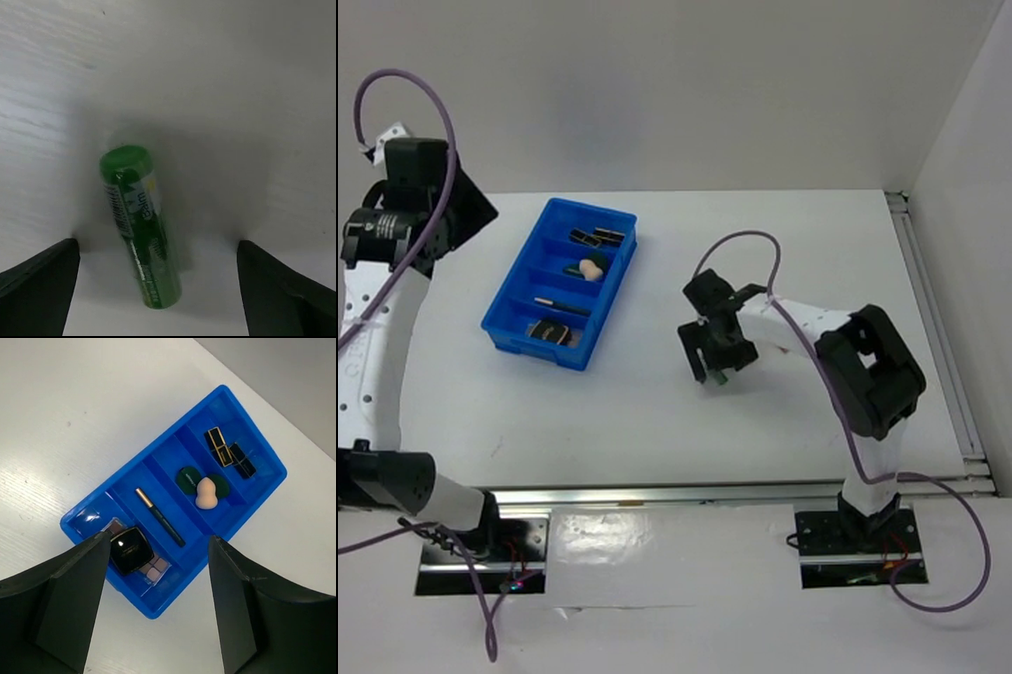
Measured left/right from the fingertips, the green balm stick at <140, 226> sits 0.4 centimeters left.
